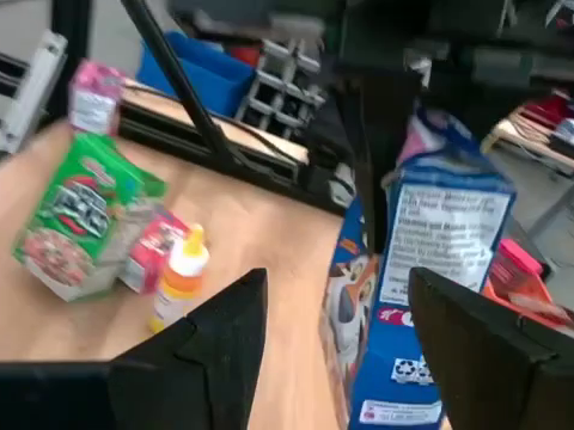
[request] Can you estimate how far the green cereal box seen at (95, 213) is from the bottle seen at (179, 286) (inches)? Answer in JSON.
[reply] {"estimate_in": 3.6}
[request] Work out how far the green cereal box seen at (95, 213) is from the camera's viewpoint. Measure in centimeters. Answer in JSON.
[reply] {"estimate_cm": 30.5}
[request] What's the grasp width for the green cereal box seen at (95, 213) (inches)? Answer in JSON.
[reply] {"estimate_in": 3.1}
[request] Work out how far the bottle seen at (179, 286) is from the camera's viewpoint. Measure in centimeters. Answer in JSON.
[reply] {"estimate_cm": 29.6}
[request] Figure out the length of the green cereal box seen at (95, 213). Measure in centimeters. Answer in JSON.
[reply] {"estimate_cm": 12.1}
